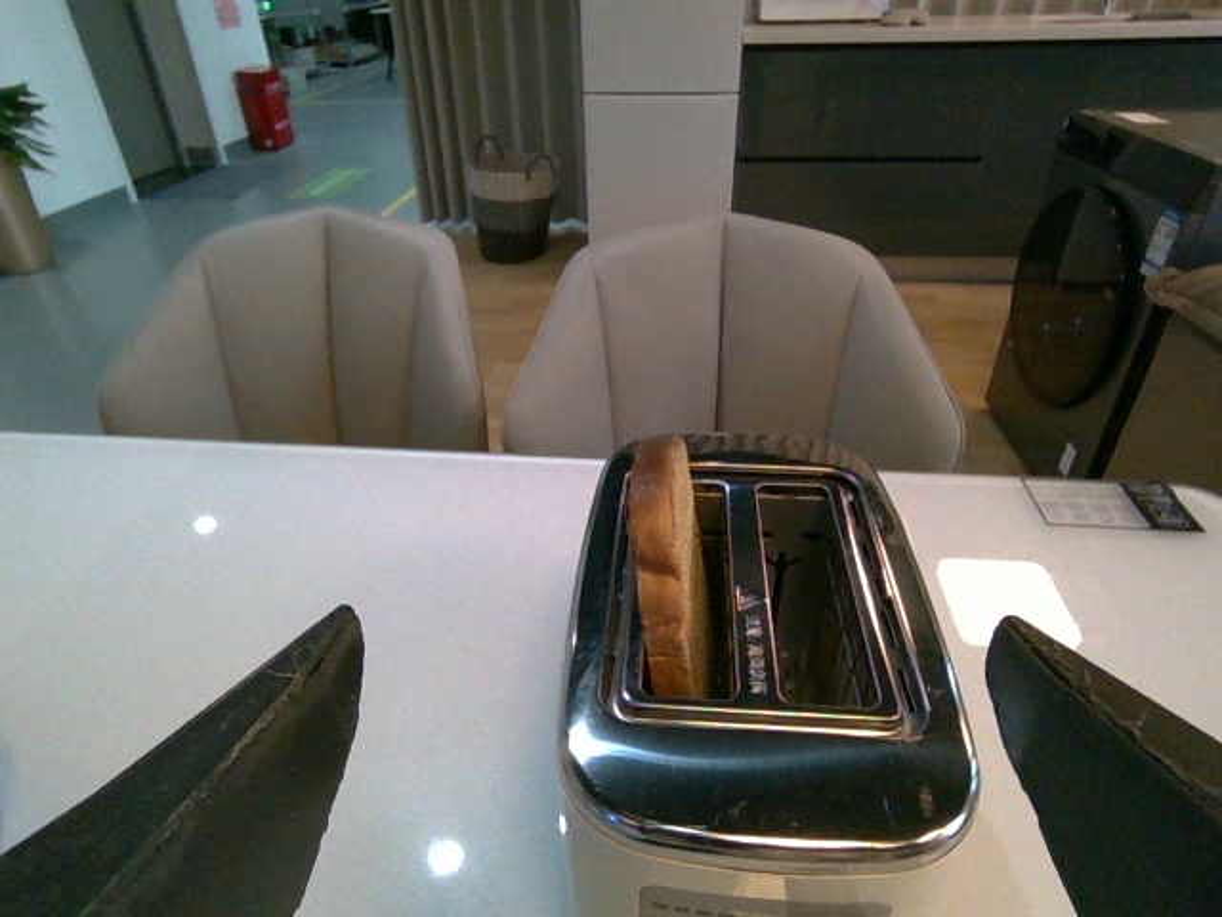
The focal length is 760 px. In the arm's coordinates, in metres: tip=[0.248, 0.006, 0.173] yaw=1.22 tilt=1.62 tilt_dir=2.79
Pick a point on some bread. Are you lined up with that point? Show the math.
Bread: at (663, 562)
Going straight down, the gripper lands: below the image
Gap right in the image ≈ 0.009 m
Gap up in the image ≈ 0.174 m
Image right, in the arm's axes = (cos(yaw), sin(yaw)) = (cos(1.22), sin(1.22)) = (0.344, 0.939)
Image up, in the arm's axes = (-sin(yaw), cos(yaw)) = (-0.939, 0.344)
Move = gap right * image right + gap up * image up = 0.009 * (0.344, 0.939) + 0.174 * (-0.939, 0.344) = (-0.160, 0.068) m
New position = tip + move = (0.248, 0.006) + (-0.160, 0.068) = (0.088, 0.074) m
Length of the move = sqrt((-0.160)^2 + 0.068^2) = 0.174 m
Lined up (within 0.02 m)? 0.174 >= 0.02, so no
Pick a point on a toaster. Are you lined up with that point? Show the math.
Toaster: at (764, 669)
Going straight down, the gripper lands: below the image
Gap right in the image ≈ 0.048 m
Gap up in the image ≈ 0.149 m
Image right, in the arm's axes = (cos(yaw), sin(yaw)) = (cos(1.22), sin(1.22)) = (0.344, 0.939)
Image up, in the arm's axes = (-sin(yaw), cos(yaw)) = (-0.939, 0.344)
Move = gap right * image right + gap up * image up = 0.048 * (0.344, 0.939) + 0.149 * (-0.939, 0.344) = (-0.123, 0.096) m
New position = tip + move = (0.248, 0.006) + (-0.123, 0.096) = (0.125, 0.102) m
Length of the move = sqrt((-0.123)^2 + 0.096^2) = 0.156 m
Lined up (within 0.02 m)? 0.156 >= 0.02, so no
